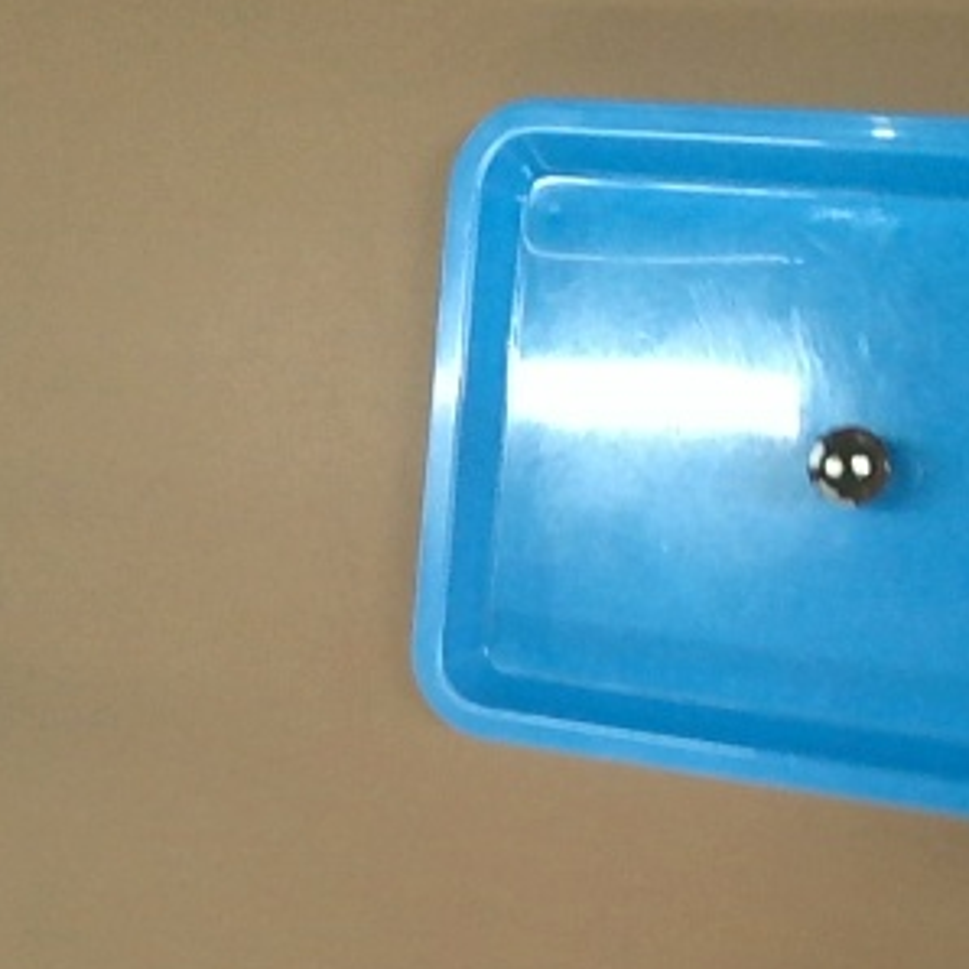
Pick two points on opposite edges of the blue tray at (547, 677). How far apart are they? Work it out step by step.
True span ≈ 26.2 cm
Edges: (799, 788), (903, 120)
Span in pixels = √((903 − 799)² + (788 − 120)²) = 676 px
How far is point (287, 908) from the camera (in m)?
0.613
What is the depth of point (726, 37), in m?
0.511
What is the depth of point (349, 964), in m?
0.610
